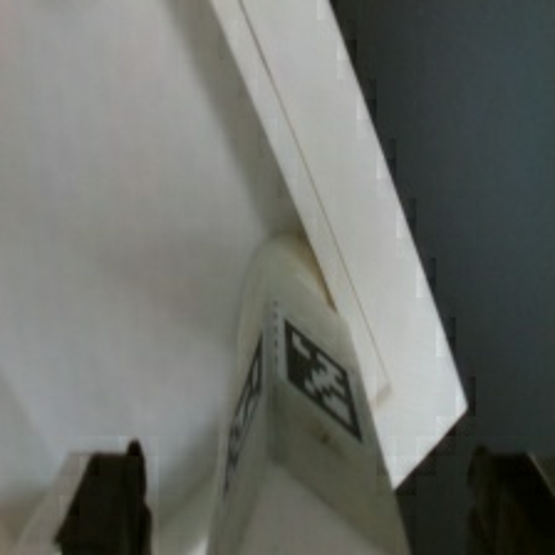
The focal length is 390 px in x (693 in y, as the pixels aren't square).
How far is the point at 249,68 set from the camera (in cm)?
11.1

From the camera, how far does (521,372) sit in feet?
0.55

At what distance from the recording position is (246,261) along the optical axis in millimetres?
151

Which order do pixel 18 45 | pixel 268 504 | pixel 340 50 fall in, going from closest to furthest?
pixel 268 504 → pixel 340 50 → pixel 18 45

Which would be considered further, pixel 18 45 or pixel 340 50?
pixel 18 45

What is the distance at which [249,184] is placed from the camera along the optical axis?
145mm

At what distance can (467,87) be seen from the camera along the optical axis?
144 millimetres

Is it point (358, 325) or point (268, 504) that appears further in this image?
point (358, 325)

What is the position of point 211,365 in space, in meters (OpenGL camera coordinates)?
(-0.028, -0.021, -0.158)

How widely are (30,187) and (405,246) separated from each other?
0.13 meters

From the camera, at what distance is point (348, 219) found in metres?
0.12

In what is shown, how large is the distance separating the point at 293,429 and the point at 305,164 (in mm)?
56

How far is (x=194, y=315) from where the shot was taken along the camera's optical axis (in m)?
0.15

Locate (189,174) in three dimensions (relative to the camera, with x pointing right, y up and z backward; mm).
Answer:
(-34, 20, -143)

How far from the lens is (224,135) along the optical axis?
0.14 metres

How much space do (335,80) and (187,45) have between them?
5.4 cm

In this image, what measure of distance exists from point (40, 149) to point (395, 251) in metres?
0.12

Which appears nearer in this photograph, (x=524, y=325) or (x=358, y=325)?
(x=358, y=325)

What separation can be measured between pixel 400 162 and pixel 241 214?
0.199 ft

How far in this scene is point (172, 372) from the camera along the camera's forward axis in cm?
15.9

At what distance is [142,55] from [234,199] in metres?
0.04

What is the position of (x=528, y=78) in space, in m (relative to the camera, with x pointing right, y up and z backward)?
(0.091, 0.040, -0.144)

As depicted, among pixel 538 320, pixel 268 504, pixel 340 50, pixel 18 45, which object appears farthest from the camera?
pixel 538 320
